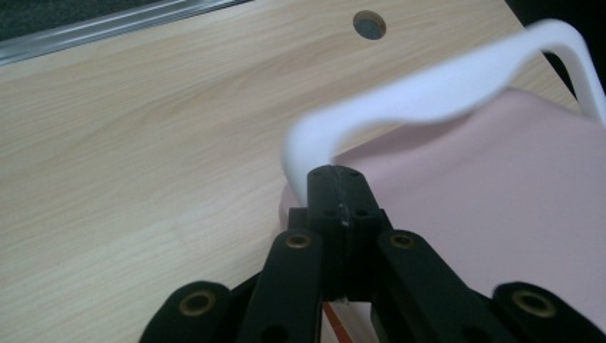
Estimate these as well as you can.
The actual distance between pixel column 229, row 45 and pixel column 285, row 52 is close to 68 millimetres.
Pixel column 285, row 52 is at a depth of 389 millimetres.
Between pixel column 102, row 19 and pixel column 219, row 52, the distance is 942 millimetres.
